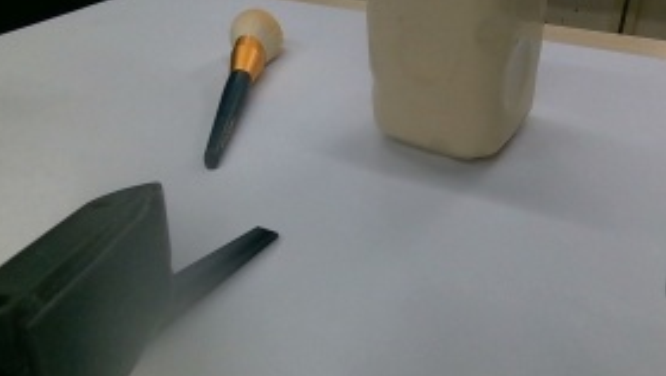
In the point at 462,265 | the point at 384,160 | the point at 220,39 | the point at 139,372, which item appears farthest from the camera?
the point at 220,39

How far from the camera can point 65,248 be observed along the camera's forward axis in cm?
6.8

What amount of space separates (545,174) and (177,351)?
7.83 inches

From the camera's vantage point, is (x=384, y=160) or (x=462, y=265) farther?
(x=384, y=160)

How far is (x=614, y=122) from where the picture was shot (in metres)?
0.31

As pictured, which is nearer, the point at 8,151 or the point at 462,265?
the point at 462,265

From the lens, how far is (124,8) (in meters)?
0.60

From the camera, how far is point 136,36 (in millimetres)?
513

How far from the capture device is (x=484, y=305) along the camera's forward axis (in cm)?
20.7

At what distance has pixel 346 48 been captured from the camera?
443 mm

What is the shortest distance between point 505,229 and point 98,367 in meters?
0.20

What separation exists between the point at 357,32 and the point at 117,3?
316 mm

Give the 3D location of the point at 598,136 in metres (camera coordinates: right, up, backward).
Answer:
(0.159, 0.031, -0.296)

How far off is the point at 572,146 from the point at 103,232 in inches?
10.99

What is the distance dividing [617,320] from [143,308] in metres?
0.18

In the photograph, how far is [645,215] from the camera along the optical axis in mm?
238

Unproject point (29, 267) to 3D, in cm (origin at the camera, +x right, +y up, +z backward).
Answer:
(-3.6, -0.9, -6.4)

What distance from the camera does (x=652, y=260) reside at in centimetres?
21.5

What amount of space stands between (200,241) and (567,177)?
192mm

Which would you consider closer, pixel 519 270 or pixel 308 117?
pixel 519 270

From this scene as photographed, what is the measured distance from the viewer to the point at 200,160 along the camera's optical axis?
317 mm

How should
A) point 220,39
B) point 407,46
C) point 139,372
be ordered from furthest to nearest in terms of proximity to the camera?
point 220,39 → point 407,46 → point 139,372

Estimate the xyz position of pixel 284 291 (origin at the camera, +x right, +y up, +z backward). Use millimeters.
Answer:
(-20, -44, -225)
